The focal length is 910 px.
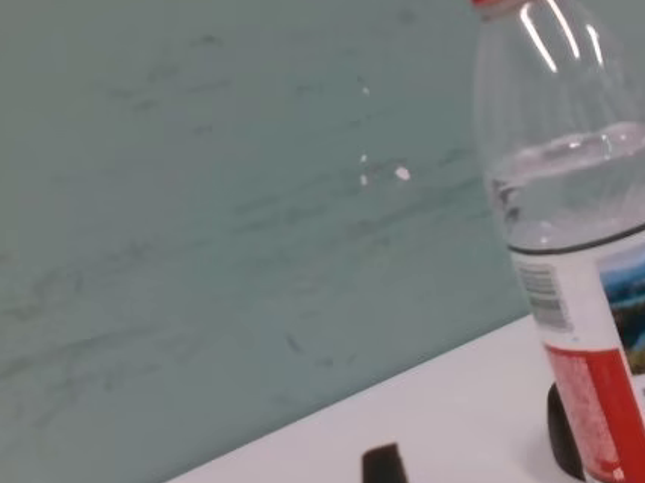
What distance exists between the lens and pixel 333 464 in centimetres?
50.5

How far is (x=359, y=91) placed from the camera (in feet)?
1.888

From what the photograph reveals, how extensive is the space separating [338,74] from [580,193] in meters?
0.308

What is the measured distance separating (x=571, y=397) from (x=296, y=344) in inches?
11.27

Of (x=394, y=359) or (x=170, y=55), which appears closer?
(x=170, y=55)

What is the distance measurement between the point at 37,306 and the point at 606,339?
1.166ft

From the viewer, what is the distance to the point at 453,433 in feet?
1.599

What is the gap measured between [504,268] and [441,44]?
0.156 metres

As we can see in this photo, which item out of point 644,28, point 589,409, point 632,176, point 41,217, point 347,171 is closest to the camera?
point 632,176

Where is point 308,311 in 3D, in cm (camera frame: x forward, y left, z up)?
(58.1, 0.9, -4.5)

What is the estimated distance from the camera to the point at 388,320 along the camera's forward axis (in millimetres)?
596

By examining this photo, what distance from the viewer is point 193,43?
546mm

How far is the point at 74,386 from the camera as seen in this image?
1.797ft

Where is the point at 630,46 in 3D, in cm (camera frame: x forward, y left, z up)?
(62.4, -21.2, 13.5)

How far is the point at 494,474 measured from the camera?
43.0 centimetres

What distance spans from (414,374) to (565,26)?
337mm

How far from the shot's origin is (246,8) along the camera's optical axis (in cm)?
55.1

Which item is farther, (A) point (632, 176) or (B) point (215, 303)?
(B) point (215, 303)

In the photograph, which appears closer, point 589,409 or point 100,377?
point 589,409

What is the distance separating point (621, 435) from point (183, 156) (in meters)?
0.331

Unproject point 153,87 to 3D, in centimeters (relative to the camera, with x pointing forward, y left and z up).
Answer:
(54.2, 9.9, 9.0)

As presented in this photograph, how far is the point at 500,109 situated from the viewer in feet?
0.978

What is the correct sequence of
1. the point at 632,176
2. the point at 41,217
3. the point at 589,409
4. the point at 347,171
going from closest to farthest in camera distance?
the point at 632,176 < the point at 589,409 < the point at 41,217 < the point at 347,171
